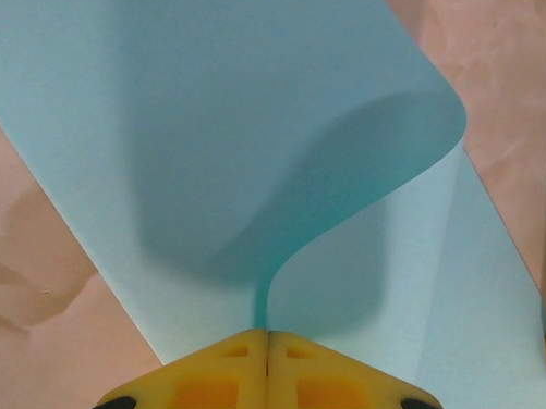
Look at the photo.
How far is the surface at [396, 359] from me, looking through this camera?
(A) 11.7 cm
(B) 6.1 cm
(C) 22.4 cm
A
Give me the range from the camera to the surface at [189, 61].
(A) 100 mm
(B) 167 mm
A
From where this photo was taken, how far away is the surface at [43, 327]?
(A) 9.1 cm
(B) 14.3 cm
A
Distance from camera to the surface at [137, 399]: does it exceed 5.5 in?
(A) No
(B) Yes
A
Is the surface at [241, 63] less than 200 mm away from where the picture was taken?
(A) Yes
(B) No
A
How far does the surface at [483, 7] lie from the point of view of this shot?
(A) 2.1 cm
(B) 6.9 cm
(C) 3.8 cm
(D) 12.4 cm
D
